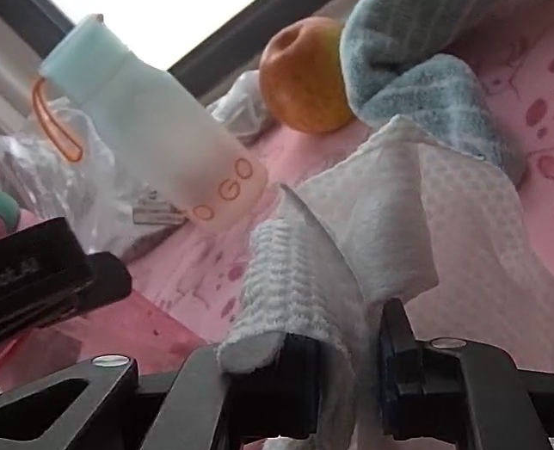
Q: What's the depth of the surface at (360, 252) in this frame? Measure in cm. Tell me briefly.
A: Maybe 11.7 cm.
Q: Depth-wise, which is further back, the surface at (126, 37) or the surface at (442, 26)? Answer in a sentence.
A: That's the surface at (126, 37).
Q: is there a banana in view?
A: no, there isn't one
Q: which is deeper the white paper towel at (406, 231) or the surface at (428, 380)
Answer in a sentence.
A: That's the white paper towel at (406, 231).
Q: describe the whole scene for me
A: a black two-fingered gripper is holding a thin white textured cloth or paper towel over a pink patterned surface. behind it there's a frosted bottle with an orange strap, a reddish-orange round fruit that looks like an apple, and a blue-grey fabric item. some clear plastic packaging sits on the left, and part of another black object pokes in from that side.
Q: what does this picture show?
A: a black gripper pinching a white textured cloth or paper towel above a pink patterned surface, with a frosted bottle, a round fruit and a blue-grey cloth behind it.
